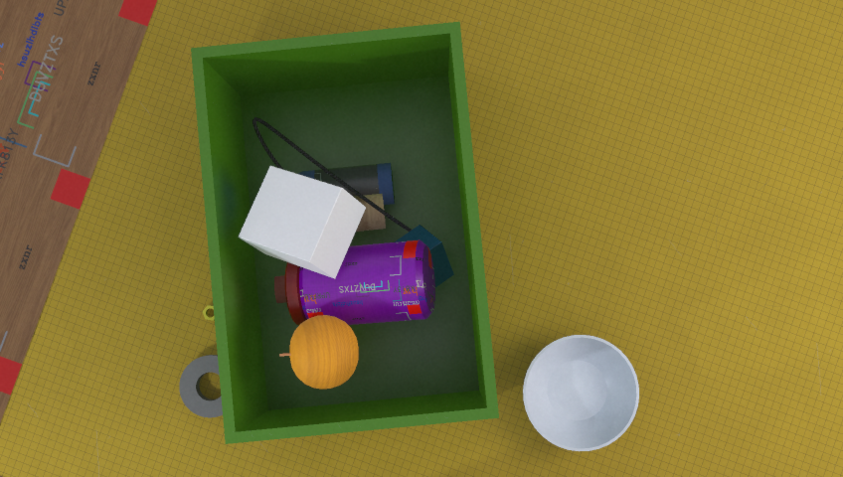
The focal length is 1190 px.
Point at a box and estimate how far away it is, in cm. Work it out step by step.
Pixel: (302, 221)
Opposite edges: (255, 200), (350, 241)
Span in the image = sqrt((350 - 255)**2 + (241 - 200)**2) = 103 px
True span ~ 10.1 cm
Depth = focal length * true span / span in the image = 1190 * 10.1 / 103 = 116.7 cm
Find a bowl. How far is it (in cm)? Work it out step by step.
Pixel: (581, 393)
Opposite edges: (523, 393), (638, 393)
Span in the image = 638 - 523 = 115 px
True span ~ 12.6 cm
Depth = focal length * true span / span in the image = 1190 * 12.6 / 115 = 130.4 cm
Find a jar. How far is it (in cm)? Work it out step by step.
Pixel: (367, 285)
Opposite edges: (286, 290), (433, 278)
Span in the image = sqrt((433 - 286)**2 + (290 - 278)**2) = 147 px
True span ~ 14.7 cm
Depth = focal length * true span / span in the image = 1190 * 14.7 / 147 = 119.0 cm
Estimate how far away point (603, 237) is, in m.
1.345
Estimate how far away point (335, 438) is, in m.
1.338
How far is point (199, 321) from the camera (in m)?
1.347
